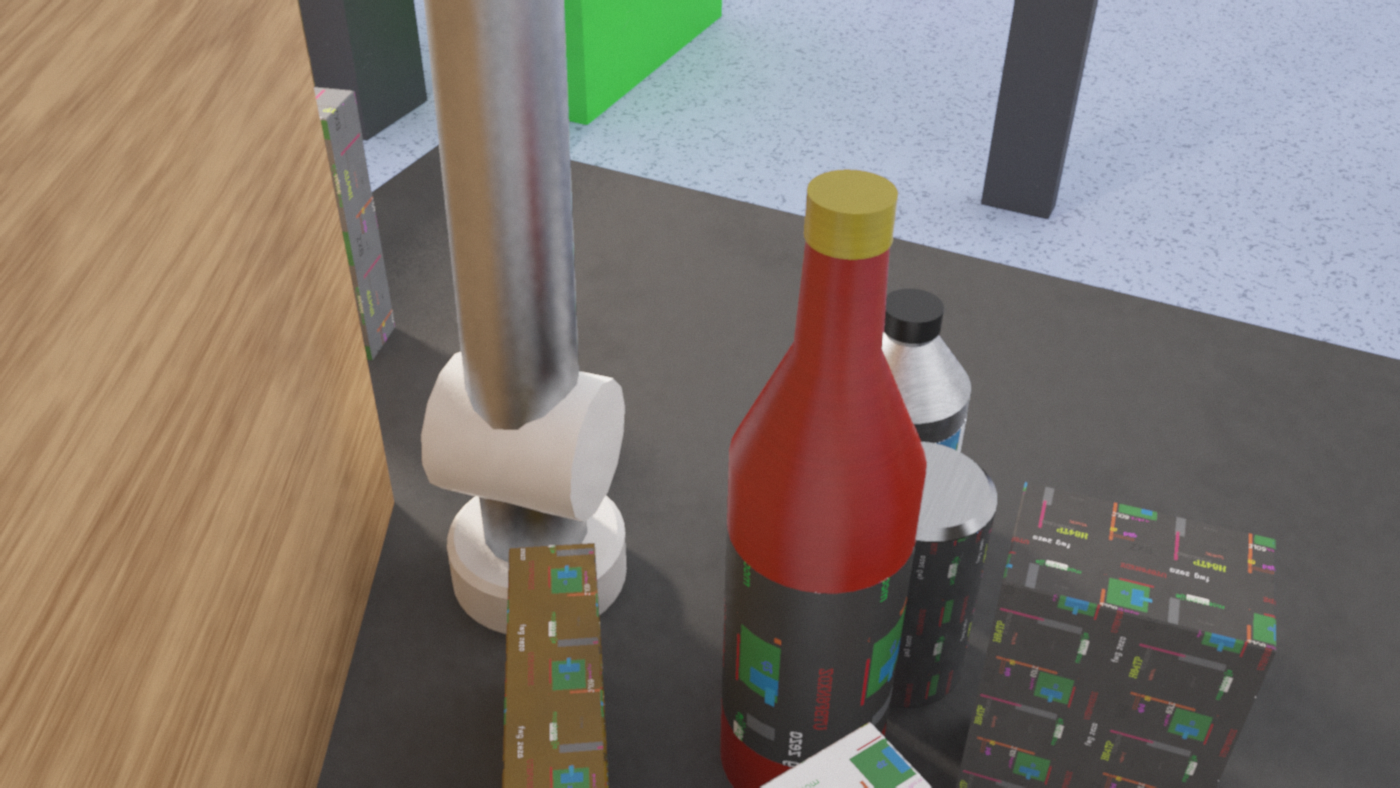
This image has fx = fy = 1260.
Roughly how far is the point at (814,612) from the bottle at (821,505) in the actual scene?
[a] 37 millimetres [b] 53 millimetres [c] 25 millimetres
[b] 53 millimetres
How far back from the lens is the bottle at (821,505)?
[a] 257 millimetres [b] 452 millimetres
[b] 452 millimetres
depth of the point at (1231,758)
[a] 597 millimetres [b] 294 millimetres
[a] 597 millimetres
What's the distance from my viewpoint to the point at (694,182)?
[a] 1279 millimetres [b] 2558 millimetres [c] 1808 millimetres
[b] 2558 millimetres
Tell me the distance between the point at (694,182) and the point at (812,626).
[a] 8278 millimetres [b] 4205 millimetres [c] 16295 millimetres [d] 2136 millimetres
[d] 2136 millimetres
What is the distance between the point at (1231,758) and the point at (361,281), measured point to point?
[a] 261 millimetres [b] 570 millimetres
[b] 570 millimetres
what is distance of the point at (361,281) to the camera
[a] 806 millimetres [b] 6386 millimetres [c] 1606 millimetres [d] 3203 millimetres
[a] 806 millimetres
